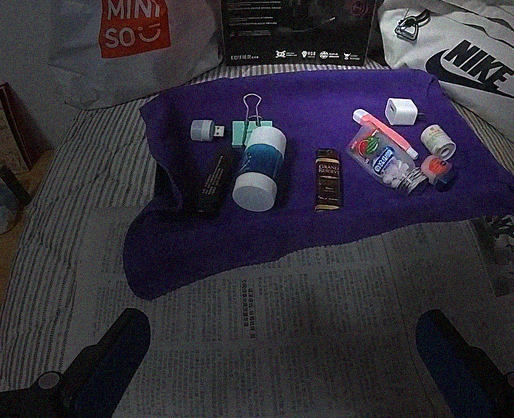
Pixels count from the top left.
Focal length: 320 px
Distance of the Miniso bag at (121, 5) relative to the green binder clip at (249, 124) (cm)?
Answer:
about 20.3 cm
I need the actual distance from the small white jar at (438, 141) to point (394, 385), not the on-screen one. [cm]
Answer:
about 23.9 cm
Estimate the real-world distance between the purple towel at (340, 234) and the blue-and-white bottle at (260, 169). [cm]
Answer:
about 8.3 cm
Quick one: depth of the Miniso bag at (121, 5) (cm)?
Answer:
about 27.7 cm
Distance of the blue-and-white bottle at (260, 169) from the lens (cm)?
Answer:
about 25.9 cm
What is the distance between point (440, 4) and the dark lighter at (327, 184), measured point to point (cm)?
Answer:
about 31.2 cm
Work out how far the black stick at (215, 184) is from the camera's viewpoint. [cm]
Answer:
about 28.2 cm
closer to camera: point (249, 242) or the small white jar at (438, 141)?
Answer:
point (249, 242)
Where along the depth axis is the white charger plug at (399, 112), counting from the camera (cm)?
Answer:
about 32.0 cm
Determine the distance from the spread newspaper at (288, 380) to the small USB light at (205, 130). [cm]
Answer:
about 24.2 cm
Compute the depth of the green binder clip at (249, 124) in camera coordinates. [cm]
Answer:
about 31.7 cm
